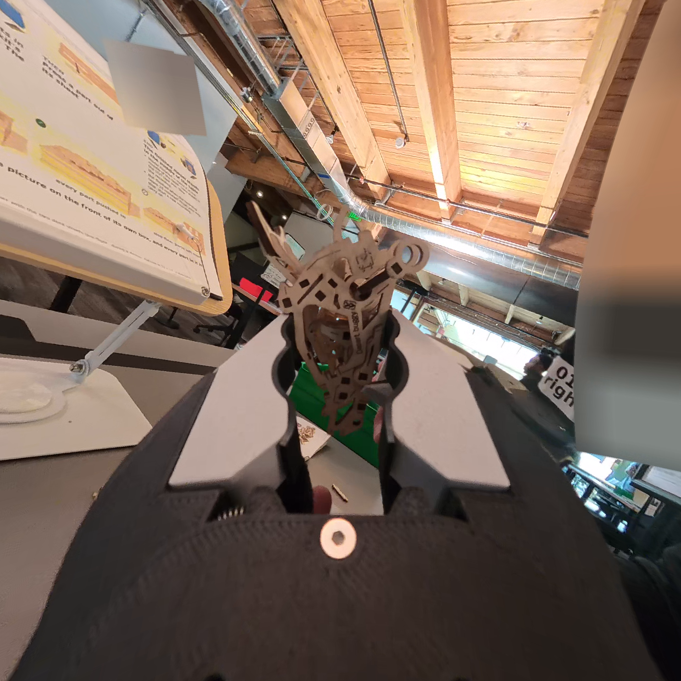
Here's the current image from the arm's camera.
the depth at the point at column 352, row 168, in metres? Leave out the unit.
4.832

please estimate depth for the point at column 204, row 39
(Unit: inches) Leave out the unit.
133.7

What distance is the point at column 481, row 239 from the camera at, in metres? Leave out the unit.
3.890

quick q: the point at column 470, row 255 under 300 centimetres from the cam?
No

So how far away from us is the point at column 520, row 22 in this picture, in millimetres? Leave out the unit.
2083

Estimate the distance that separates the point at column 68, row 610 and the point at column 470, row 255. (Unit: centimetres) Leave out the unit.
499.2

